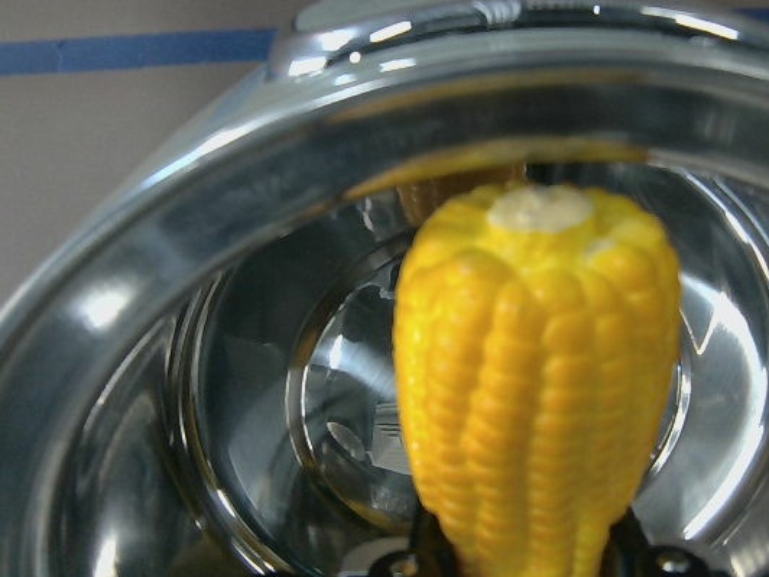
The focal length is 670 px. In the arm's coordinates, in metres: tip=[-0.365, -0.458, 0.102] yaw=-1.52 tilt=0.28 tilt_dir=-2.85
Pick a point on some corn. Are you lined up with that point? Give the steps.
Corn: pixel (538, 323)
Spot straight below the gripper: (518, 508)
Gap right in the picture ~ -0.004 m
Gap up in the picture ~ 0.069 m
Picture right, in the arm's axes = (cos(yaw), sin(yaw)) = (cos(-1.52), sin(-1.52)) = (0.051, -0.999)
Picture up, in the arm's axes = (-sin(yaw), cos(yaw)) = (0.999, 0.051)
Move = gap right * picture right + gap up * picture up = -0.004 * (0.051, -0.999) + 0.069 * (0.999, 0.051) = (0.069, 0.008) m
New position = tip + move = (-0.365, -0.458) + (0.069, 0.008) = (-0.296, -0.450) m
Distance to move = sqrt(0.069**2 + 0.008**2) = 0.069 m
Lined up (within 0.02 m)? 0.069 >= 0.02, so no
